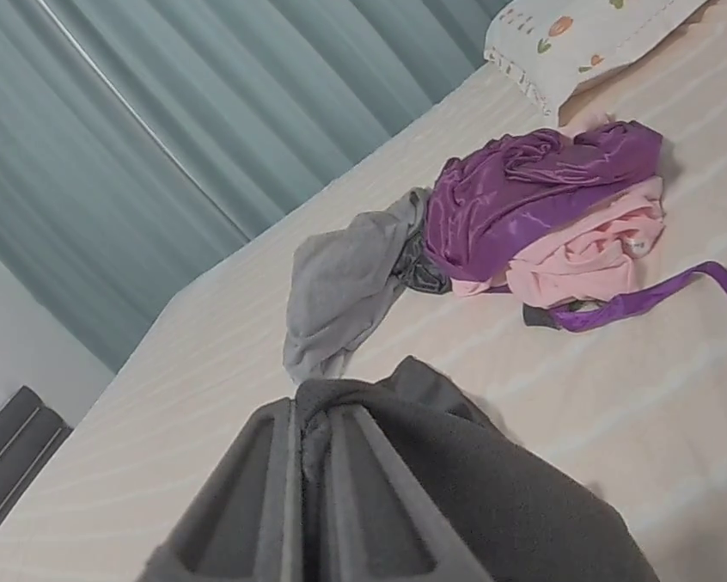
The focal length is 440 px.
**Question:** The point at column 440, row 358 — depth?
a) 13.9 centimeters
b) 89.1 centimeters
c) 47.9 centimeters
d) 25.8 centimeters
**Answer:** c) 47.9 centimeters

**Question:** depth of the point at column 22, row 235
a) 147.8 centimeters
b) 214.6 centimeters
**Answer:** b) 214.6 centimeters

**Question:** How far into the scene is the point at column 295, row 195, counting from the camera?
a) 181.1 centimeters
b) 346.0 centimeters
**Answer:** a) 181.1 centimeters

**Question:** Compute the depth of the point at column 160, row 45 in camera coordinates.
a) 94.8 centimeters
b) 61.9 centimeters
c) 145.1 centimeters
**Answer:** c) 145.1 centimeters

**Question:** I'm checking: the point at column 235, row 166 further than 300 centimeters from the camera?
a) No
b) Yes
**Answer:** a) No

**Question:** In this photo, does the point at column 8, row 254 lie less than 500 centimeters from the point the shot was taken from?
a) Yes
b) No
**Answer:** a) Yes

